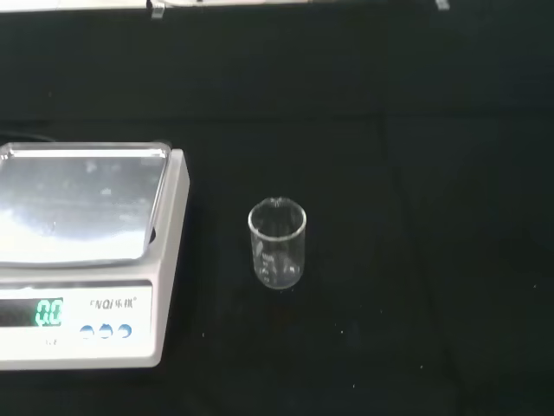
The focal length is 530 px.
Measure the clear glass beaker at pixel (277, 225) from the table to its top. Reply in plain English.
The clear glass beaker at pixel (277, 225) rises 7.5 cm from the table.

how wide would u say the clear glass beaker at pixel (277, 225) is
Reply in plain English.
In reality, the clear glass beaker at pixel (277, 225) is 4.8 cm wide.

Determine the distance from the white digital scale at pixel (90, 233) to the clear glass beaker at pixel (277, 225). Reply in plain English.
Between the white digital scale at pixel (90, 233) and the clear glass beaker at pixel (277, 225), the distance is 17.2 cm.

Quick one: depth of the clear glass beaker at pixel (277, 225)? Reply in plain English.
The scene depth at the clear glass beaker at pixel (277, 225) is 51.4 cm.

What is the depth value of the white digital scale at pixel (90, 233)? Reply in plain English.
The range from the camera to the white digital scale at pixel (90, 233) is 48.0 cm.

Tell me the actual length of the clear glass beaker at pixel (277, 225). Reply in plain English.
Judging from the image, the clear glass beaker at pixel (277, 225) is about 8.8 cm long.

